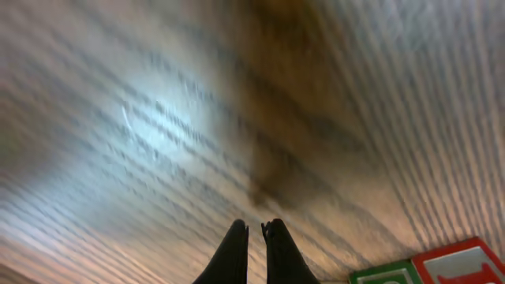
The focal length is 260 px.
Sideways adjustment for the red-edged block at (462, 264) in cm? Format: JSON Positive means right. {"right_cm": 8.8}
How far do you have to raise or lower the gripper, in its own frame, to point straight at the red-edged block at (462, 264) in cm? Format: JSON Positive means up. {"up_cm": -2.0}
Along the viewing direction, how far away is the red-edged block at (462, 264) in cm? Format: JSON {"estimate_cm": 10.5}
